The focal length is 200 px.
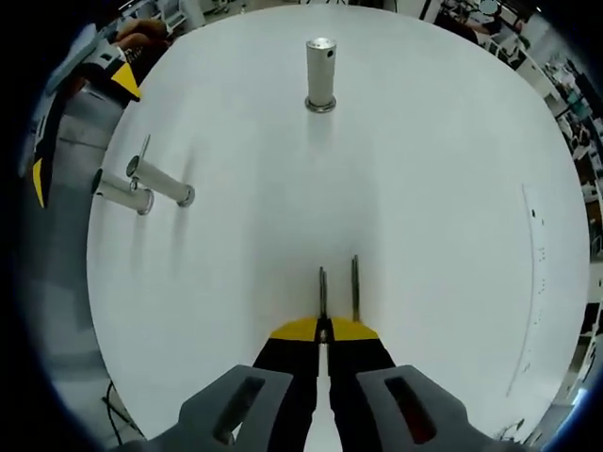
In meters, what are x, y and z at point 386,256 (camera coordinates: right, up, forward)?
(0.049, -0.017, 0.128)

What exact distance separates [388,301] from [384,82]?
0.205 meters

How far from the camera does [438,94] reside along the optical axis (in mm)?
155

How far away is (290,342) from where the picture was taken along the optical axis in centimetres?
8.2

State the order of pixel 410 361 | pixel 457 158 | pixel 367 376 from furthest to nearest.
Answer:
pixel 457 158
pixel 410 361
pixel 367 376

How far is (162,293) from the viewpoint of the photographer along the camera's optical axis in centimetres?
12.4

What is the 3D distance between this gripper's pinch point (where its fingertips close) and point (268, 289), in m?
0.041

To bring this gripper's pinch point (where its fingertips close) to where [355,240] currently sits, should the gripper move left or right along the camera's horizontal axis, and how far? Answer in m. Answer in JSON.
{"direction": "right", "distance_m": 0.024}

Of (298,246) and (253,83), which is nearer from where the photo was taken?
(298,246)

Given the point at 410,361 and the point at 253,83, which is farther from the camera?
the point at 253,83

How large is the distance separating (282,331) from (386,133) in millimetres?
160

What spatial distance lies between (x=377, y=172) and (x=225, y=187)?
4.43 inches

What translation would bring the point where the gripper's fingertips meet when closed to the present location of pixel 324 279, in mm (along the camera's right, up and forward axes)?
(3, 31, 1)

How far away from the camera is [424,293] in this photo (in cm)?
12.3

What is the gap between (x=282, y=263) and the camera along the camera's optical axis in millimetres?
128

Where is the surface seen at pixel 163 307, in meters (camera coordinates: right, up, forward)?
(-0.124, -0.063, 0.122)

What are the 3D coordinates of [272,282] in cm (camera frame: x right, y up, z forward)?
(-2.7, -3.4, 12.6)

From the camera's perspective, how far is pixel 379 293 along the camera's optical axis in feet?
0.407

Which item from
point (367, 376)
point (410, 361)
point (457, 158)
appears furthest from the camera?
point (457, 158)

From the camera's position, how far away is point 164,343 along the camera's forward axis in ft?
0.383

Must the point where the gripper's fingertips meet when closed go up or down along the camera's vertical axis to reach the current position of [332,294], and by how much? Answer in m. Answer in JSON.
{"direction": "up", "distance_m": 0.021}

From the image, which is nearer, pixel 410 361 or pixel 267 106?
pixel 410 361

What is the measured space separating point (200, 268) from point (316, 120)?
0.480 feet

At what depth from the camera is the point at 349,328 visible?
93mm

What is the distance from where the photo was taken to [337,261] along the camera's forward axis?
0.420 feet

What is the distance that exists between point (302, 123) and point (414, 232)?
119 mm

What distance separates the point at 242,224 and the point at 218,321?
2.86 inches
